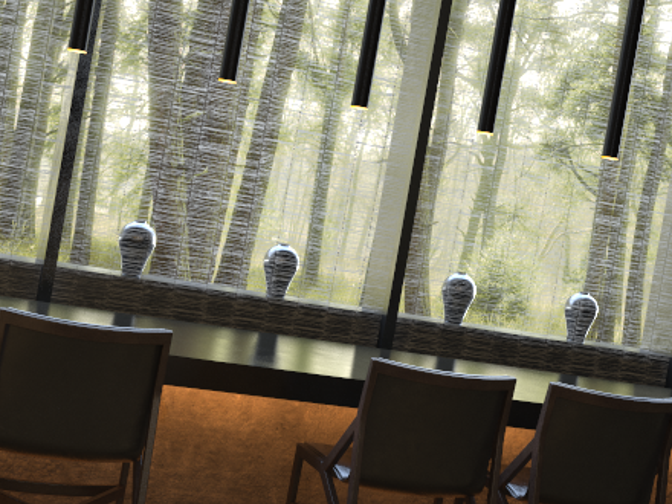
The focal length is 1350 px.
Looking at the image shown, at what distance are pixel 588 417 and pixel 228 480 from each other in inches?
49.5

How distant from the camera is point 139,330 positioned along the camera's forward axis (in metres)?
3.62

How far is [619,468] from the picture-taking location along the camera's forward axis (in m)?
4.16

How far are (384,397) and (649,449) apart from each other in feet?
2.97

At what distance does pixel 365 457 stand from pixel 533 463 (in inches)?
20.7

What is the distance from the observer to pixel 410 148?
6.01 metres

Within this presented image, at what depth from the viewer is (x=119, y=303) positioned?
5.67 metres

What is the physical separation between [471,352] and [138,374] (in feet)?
9.04

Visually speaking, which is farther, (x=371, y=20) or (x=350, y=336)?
(x=350, y=336)

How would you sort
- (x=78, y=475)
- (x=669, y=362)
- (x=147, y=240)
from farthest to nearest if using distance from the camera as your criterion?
(x=669, y=362), (x=147, y=240), (x=78, y=475)

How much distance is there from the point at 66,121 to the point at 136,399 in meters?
2.14

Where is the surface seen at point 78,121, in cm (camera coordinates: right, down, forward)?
(-104, -53, 550)

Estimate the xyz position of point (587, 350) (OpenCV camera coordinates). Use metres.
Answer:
(1.19, 0.46, 6.36)

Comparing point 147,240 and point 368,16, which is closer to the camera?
point 368,16

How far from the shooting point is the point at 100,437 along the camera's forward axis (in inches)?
145

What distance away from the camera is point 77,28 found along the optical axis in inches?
170

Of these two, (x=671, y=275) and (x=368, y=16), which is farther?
(x=671, y=275)

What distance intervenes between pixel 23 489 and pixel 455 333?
104 inches

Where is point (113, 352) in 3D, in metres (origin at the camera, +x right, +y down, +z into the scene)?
(-0.59, 0.27, 3.62)

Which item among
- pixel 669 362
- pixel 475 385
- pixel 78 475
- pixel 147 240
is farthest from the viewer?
pixel 669 362

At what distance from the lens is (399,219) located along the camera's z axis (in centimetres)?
600

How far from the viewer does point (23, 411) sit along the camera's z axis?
3.61 meters

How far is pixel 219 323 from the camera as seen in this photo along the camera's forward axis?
5811 millimetres
